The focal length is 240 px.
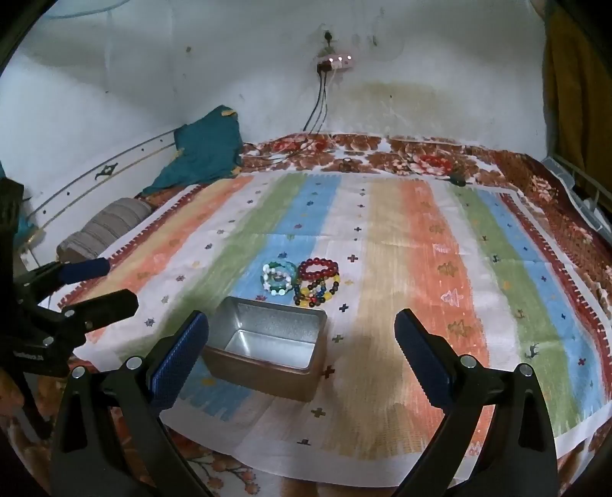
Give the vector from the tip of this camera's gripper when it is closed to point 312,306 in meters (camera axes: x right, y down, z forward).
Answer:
(0.010, 0.052, 0.235)

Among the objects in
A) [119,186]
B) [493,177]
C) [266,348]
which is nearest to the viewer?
[266,348]

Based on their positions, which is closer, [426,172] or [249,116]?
[426,172]

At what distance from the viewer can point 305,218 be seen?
0.586 metres

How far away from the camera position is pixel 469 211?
55.0 cm

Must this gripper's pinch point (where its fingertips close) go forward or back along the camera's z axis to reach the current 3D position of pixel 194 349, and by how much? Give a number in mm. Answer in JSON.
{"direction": "back", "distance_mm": 41}

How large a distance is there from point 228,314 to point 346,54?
3.579 ft

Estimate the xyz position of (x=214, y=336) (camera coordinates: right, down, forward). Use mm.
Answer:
(-121, 115, 283)

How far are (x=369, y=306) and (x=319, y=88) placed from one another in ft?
3.297

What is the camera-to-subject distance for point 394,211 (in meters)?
0.571

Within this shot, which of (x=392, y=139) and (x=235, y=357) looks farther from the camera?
(x=392, y=139)

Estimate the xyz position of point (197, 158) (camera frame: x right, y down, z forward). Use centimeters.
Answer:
(-49.0, -41.4, 93.6)

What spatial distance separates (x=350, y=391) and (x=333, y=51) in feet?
3.862

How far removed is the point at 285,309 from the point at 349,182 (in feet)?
1.856

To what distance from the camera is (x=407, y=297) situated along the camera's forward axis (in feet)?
1.166

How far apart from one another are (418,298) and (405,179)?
0.523m

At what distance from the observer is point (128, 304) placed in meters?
0.111

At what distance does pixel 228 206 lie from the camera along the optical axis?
68.7cm

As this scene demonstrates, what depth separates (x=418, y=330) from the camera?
0.089 m

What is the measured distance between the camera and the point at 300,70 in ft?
2.845

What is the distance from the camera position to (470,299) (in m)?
0.326

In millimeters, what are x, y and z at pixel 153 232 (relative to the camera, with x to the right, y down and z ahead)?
(-472, -54, 623)

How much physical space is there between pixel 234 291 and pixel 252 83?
1081 mm

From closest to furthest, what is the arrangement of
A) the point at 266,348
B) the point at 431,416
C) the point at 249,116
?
1. the point at 431,416
2. the point at 266,348
3. the point at 249,116

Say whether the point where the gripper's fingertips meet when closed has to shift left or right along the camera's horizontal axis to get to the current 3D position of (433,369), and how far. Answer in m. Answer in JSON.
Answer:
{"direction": "right", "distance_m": 0.047}

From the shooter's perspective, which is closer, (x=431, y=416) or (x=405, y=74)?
(x=431, y=416)

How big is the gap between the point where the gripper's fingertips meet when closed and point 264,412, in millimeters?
173
